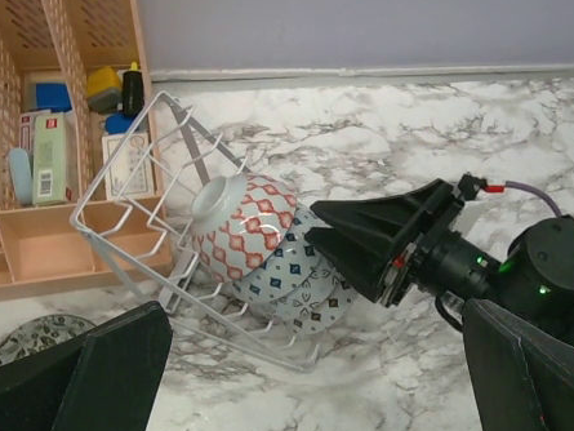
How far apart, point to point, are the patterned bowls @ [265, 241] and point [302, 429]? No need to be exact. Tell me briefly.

Straight-line distance, the patterned bowls @ [265, 241] to point [302, 429]: 25 centimetres.

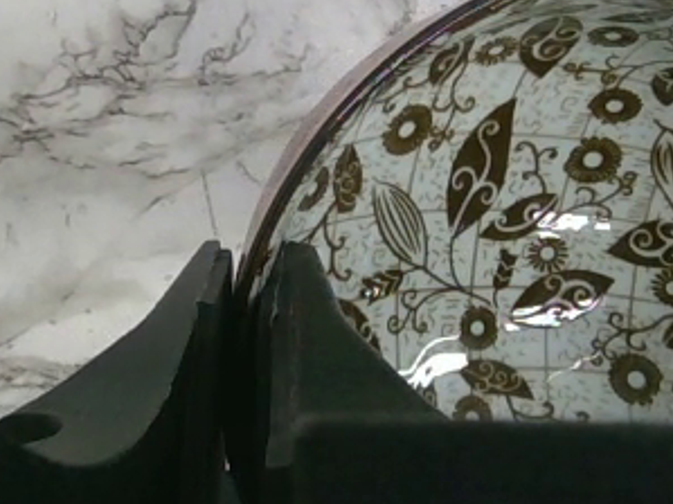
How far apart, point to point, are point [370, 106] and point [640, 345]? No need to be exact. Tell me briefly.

Straight-line distance, point [370, 106] to point [640, 345]: 8 centimetres.

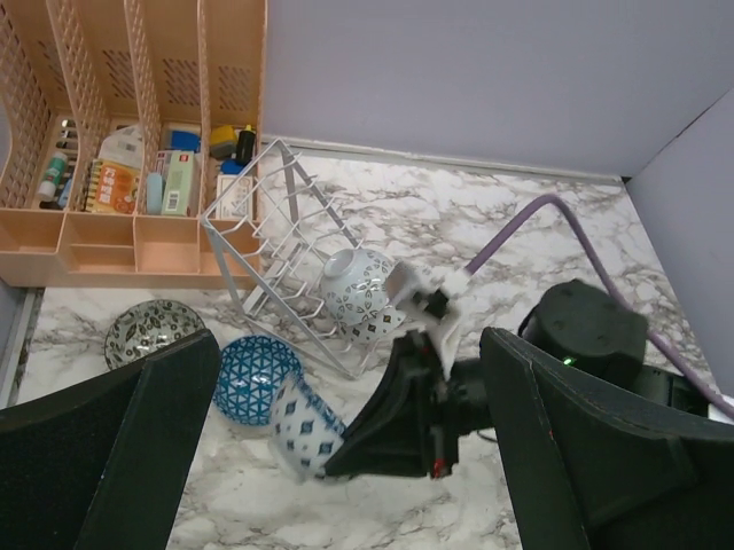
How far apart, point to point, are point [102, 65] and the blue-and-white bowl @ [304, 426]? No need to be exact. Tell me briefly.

Straight-line distance, point [102, 65] to the blue-and-white bowl @ [304, 426]: 63 centimetres.

